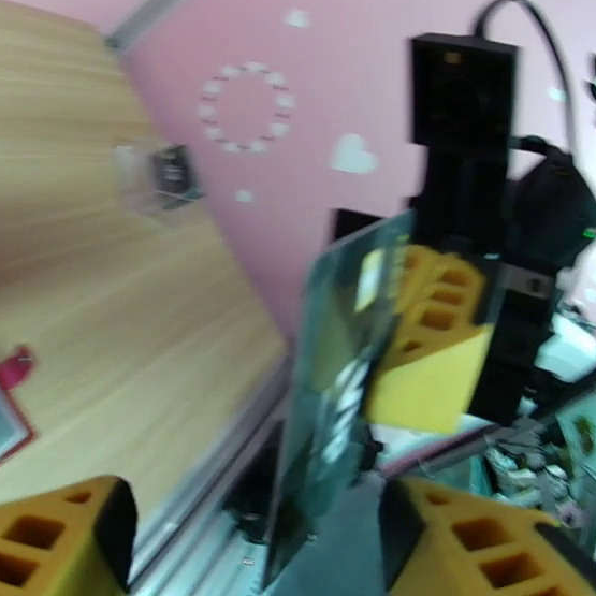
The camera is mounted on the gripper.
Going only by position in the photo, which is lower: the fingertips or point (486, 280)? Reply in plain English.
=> In the photo, the fingertips appear lower than point (486, 280).
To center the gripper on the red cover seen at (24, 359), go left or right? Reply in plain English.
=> To grasp the red cover seen at (24, 359), the jaws have to slide left.
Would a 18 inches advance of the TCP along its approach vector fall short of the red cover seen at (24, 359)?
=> nope
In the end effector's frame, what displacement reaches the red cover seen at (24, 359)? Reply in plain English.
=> In the end effector's own frame, reaching the red cover seen at (24, 359) takes a move of 6.7 inches to the left, 4.2 inches down and 7.2 inches forward.
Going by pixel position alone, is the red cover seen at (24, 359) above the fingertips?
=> Yep.
